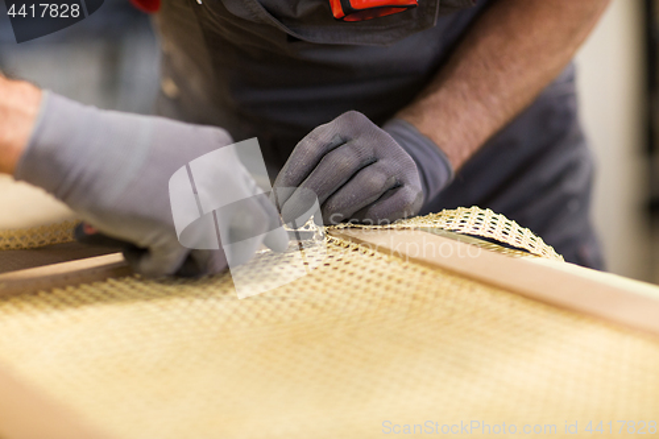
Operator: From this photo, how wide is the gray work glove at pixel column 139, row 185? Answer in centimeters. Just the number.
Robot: 9.9
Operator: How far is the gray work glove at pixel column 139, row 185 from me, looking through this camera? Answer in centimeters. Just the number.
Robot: 51.6
